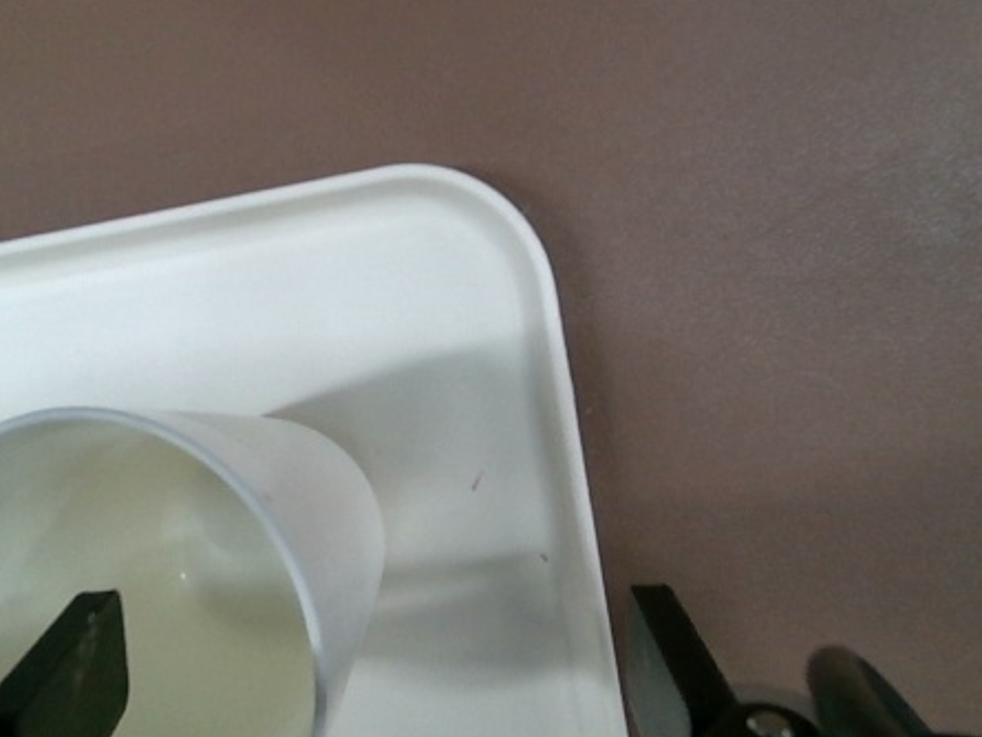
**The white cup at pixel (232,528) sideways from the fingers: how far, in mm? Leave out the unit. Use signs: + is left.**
37

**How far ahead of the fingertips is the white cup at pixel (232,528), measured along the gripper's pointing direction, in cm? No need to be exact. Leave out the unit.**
4

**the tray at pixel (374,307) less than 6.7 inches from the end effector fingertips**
yes

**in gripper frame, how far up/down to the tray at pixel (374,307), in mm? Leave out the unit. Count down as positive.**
-50

